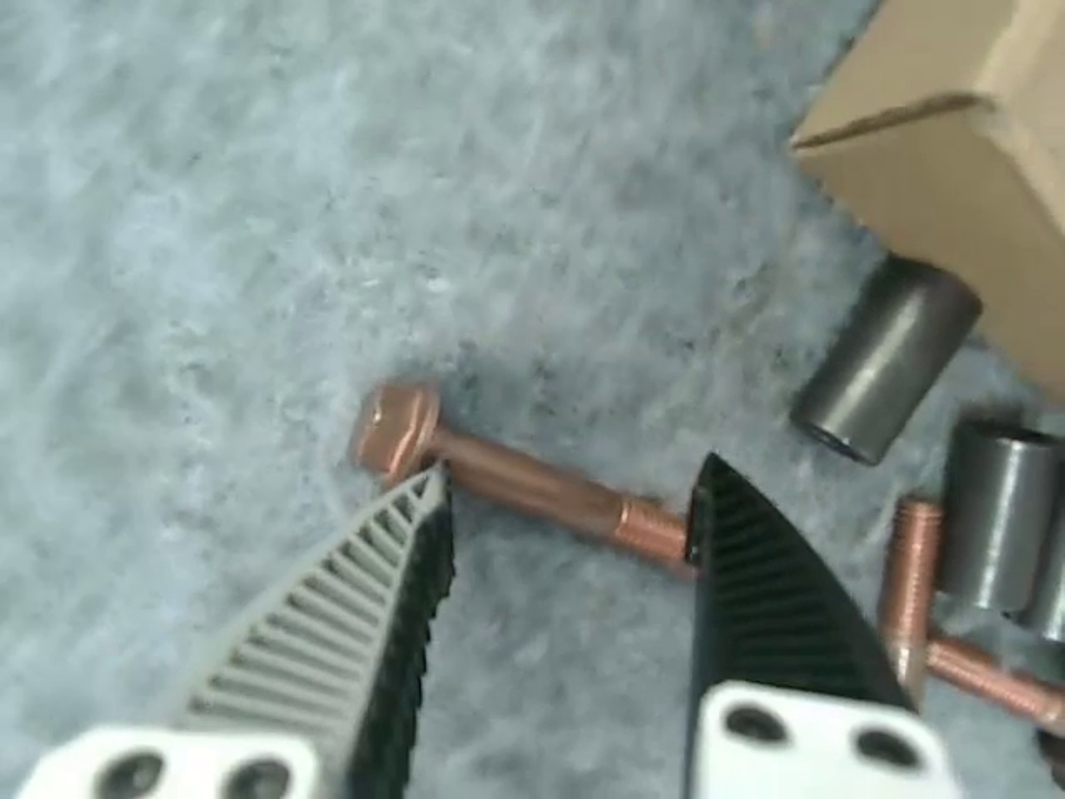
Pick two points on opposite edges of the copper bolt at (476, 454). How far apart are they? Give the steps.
True size ≈ 6.2 cm
Edge pixels: (358, 419), (674, 514)
Size in the image = √((674 − 358)² + (514 − 419)²) = 330 px
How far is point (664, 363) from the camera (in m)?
0.14
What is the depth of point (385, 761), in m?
0.09
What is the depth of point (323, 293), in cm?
12.9
